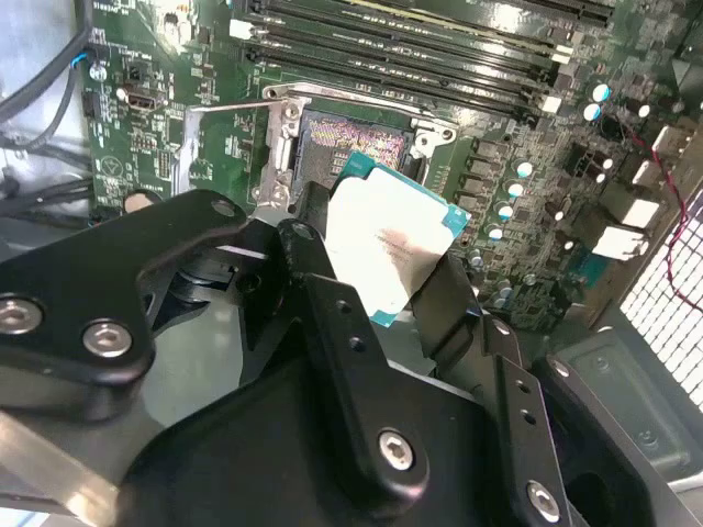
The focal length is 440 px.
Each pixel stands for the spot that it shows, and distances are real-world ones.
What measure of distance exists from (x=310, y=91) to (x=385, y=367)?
18.0 centimetres

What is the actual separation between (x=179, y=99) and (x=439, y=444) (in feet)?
0.711

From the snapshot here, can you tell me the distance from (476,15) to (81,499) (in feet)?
0.743

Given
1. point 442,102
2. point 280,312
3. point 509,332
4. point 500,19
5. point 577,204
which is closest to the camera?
point 280,312

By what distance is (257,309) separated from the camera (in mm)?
106

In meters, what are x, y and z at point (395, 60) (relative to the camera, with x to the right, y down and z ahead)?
(0.023, -0.098, 0.212)

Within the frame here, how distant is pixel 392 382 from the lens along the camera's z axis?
0.242 feet

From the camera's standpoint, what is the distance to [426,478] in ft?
0.200

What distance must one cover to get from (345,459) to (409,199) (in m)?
0.092

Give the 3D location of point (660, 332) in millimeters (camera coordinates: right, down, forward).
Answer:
(155, 35, 214)

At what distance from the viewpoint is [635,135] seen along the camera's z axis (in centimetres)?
22.6

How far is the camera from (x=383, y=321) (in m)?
0.158

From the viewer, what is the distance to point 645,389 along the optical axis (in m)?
0.205

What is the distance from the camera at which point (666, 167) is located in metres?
0.222

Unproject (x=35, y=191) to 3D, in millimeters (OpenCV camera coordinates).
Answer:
(-192, -43, 263)

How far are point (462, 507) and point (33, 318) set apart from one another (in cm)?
6.8

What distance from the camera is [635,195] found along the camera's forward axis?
8.73 inches

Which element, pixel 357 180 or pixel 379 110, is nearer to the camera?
pixel 357 180

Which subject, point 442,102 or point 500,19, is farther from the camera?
point 442,102

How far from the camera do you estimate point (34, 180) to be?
270 mm

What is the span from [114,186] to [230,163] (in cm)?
7.2

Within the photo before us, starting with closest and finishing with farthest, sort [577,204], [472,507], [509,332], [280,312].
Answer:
[472,507]
[280,312]
[509,332]
[577,204]

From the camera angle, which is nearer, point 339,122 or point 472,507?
point 472,507
